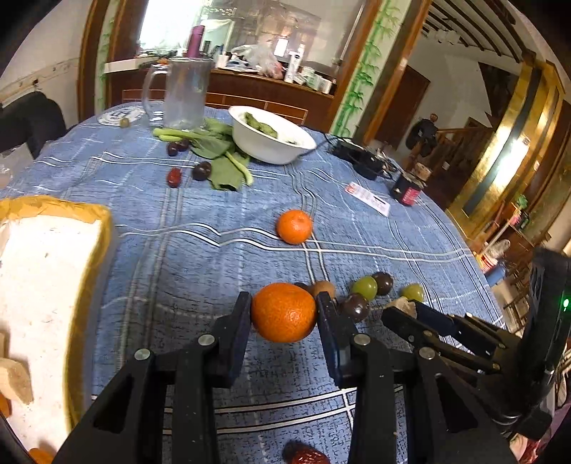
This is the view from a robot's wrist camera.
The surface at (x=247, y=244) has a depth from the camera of 20 centimeters.
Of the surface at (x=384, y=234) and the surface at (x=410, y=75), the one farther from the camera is the surface at (x=410, y=75).
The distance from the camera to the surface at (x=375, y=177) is 43 centimeters.
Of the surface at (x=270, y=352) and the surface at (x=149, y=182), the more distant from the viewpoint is the surface at (x=149, y=182).
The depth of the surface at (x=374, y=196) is 38 centimeters.
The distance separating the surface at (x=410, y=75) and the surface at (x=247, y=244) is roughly 505 centimeters.
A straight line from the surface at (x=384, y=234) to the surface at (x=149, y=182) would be 32 centimeters long.
